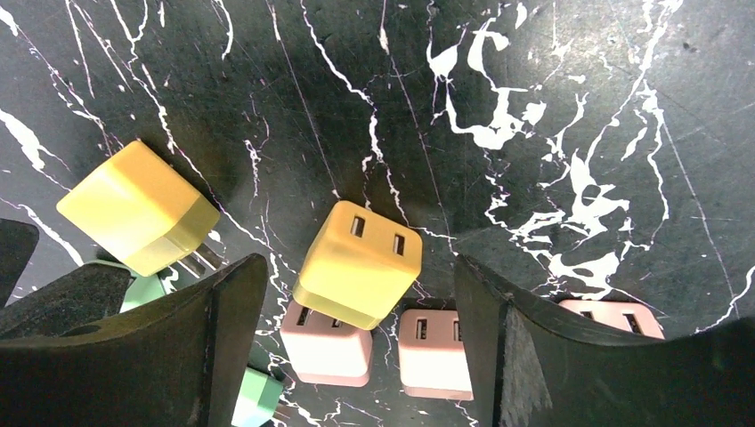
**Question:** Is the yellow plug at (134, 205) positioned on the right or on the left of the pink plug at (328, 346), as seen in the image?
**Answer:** Left.

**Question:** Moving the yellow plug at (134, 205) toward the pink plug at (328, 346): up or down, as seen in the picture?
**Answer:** Down.

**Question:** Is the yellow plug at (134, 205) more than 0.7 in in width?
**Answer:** Yep.

